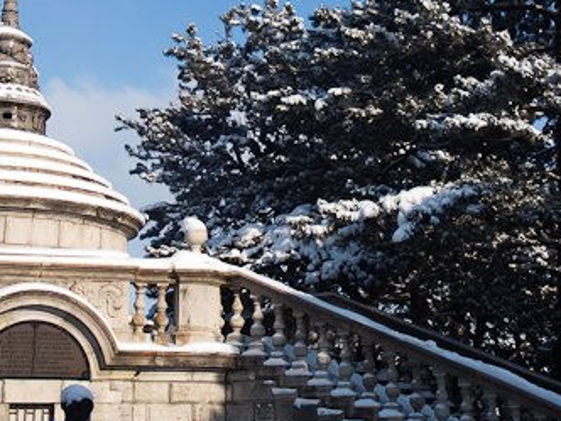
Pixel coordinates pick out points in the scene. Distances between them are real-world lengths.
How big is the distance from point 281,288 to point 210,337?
126 centimetres

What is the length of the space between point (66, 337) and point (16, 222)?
2900 millimetres

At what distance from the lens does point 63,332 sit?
49.6 feet

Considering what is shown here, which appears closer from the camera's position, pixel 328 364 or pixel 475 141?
pixel 328 364

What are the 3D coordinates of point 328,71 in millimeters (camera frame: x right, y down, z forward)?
(1109, -3185, 24622)

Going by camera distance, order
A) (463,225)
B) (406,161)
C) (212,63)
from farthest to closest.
1. (212,63)
2. (406,161)
3. (463,225)

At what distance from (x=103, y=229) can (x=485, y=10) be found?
1034 centimetres

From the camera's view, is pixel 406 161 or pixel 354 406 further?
pixel 406 161

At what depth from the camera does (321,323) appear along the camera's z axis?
15.8 m

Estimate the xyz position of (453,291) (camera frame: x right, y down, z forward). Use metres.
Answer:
(3.50, 1.62, 21.96)

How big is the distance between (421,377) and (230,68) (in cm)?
1729

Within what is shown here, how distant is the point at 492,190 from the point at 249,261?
6.38 meters

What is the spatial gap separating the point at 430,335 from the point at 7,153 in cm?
782

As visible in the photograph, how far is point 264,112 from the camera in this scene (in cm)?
2440

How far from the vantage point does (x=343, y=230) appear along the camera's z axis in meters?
20.7

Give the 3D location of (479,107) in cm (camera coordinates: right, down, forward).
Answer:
(383, -198, 2063)

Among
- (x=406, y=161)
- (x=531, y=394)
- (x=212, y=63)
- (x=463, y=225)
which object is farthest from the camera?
(x=212, y=63)

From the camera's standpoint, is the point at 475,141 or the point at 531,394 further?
the point at 475,141

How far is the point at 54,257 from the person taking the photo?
15.4 metres

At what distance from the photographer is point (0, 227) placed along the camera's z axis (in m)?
17.2

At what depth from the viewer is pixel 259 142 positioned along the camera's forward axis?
29.0 meters

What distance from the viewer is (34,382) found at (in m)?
15.0

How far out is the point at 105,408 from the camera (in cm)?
1535
